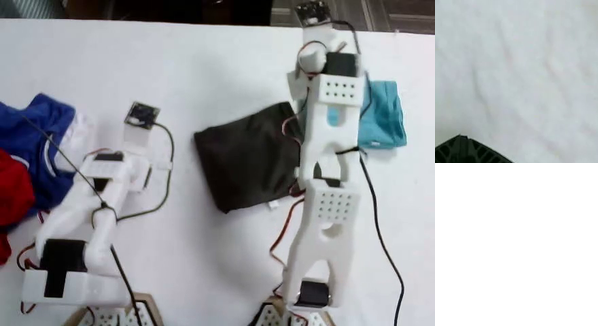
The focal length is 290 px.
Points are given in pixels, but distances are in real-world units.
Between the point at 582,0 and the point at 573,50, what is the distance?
0.76 inches

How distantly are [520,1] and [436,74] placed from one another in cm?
4.5

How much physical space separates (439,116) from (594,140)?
0.066 metres

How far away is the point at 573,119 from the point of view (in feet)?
0.405

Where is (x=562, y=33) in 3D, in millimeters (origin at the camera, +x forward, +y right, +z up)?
(122, 18, 19)

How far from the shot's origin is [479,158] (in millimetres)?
108

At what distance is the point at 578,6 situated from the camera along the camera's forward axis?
121 millimetres

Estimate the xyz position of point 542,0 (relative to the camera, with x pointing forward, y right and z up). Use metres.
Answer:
(0.121, 0.010, 0.032)

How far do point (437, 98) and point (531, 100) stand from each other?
4.0cm

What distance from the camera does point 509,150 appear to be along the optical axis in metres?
0.123

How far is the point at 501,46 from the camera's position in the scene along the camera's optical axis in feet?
0.396

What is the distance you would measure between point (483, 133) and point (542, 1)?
0.059 metres

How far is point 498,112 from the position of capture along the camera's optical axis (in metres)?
0.122

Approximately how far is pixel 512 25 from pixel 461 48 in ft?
0.075

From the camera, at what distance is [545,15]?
0.121 metres

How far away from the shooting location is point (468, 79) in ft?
0.396

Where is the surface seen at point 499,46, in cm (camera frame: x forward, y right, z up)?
(12.1, -0.7, 1.4)

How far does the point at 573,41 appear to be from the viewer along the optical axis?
12.2 cm
